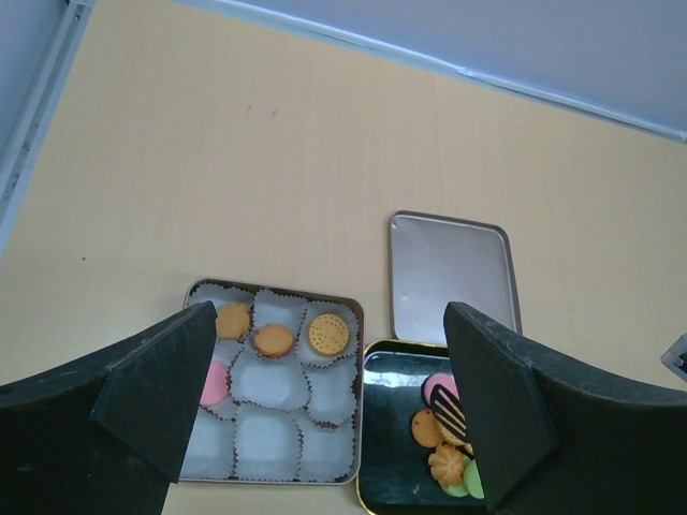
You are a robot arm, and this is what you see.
How far must the end effector move forward until its tips are level with the tin at (360, 322), in centimeters?
Answer: 16.3cm forward.
In this picture, the black tray at (392, 429) is left of the gripper or right?
Answer: For the black tray at (392, 429), it's right.
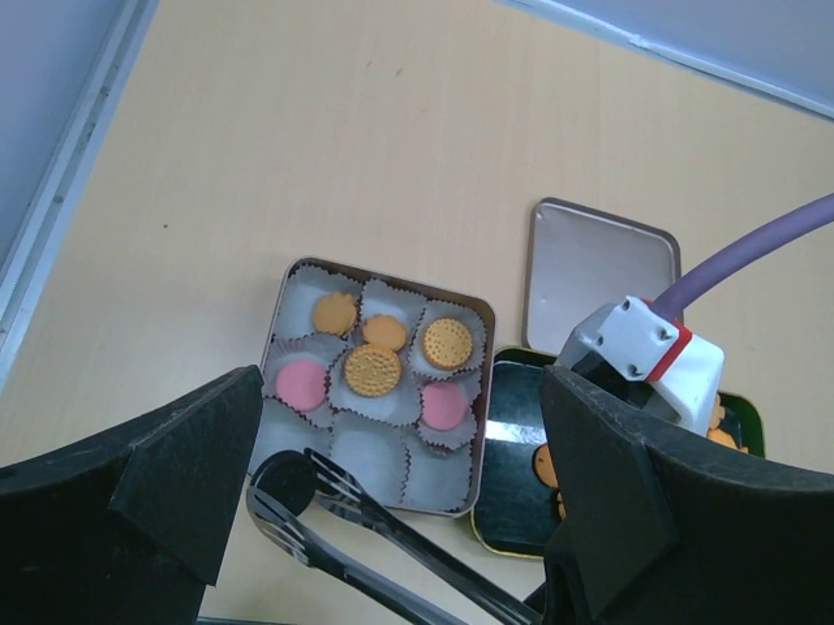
How far must the end effector move forward until its tips are level with the square tin at (488, 391), in centimeters?
Answer: 14.3cm forward.
In this picture, the square tin at (488, 391) is left of the gripper or right?
Answer: For the square tin at (488, 391), it's right.
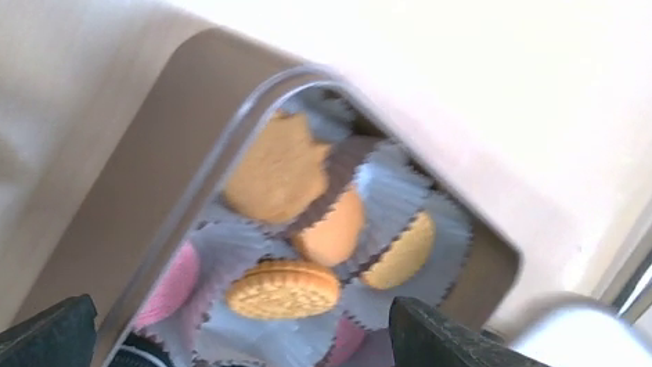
How far must the end effector move forward until its tips are level with the cookies, in centimeters?
Answer: 4.3cm forward.
In this picture, the cookies is left of the gripper or right?
Answer: For the cookies, it's right.
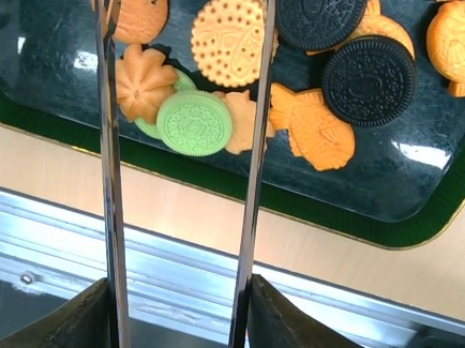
How far must the end effector move forward until its tips are level with the black tray at (387, 181), in centimeters?
Answer: 11.7cm forward.
In this picture, the black tray at (387, 181) is left of the gripper or right?
Answer: For the black tray at (387, 181), it's right.
